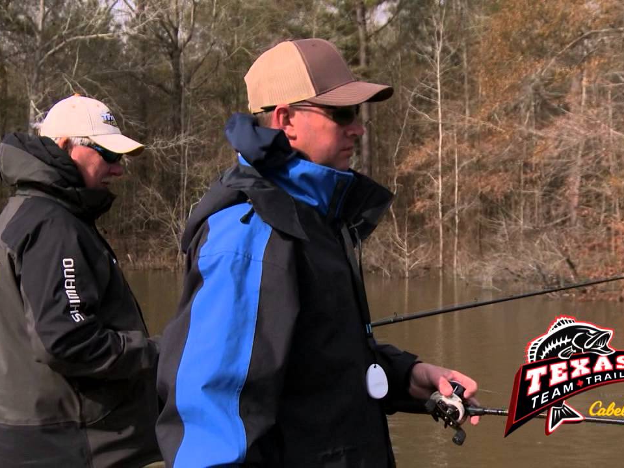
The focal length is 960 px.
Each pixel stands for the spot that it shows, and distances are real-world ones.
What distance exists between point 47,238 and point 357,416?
134cm

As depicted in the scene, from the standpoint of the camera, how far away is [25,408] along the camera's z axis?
2.84 metres

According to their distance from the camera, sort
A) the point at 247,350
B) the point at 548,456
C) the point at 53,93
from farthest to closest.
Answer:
the point at 53,93 > the point at 548,456 > the point at 247,350

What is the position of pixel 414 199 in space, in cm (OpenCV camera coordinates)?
(305, -102, 2865)

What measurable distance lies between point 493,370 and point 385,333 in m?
2.63

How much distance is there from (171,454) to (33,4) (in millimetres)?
26484

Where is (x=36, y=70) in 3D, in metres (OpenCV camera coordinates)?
(-7.23, -4.29, 25.08)

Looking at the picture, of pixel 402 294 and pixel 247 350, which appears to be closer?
pixel 247 350

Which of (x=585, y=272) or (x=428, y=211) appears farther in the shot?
(x=428, y=211)

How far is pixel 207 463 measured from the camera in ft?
5.50

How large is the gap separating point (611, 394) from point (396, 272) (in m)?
14.9

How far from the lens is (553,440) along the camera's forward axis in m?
6.80

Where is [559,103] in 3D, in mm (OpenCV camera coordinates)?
(5631, -2975, 21904)

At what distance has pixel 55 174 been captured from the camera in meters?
2.98

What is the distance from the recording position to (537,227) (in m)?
19.8

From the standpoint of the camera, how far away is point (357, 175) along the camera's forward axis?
2043 mm

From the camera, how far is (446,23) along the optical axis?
88.7 feet

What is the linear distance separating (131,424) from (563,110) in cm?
1687

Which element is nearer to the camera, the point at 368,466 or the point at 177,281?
the point at 368,466

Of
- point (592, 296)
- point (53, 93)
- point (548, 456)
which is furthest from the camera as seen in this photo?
point (53, 93)

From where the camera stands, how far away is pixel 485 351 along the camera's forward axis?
10.5m

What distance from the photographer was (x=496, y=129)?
23.0m

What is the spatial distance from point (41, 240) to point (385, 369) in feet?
3.82
